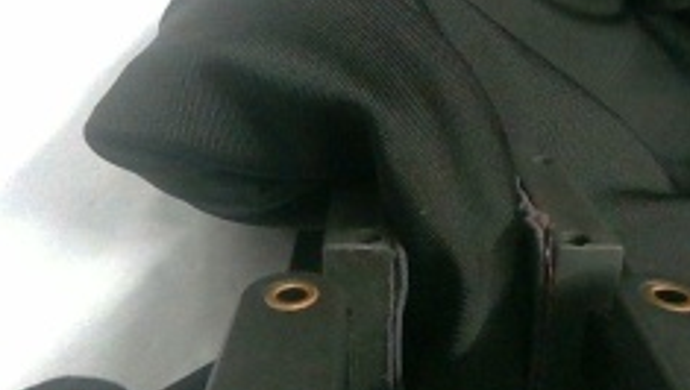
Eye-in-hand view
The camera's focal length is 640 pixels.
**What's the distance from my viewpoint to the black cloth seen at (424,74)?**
9.2 centimeters

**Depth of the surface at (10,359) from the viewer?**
10.6 centimeters

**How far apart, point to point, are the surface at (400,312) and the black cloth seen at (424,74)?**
3.5 centimeters

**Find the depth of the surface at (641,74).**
17.3 centimeters

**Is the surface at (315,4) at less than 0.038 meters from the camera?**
no

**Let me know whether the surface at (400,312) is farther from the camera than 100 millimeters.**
no

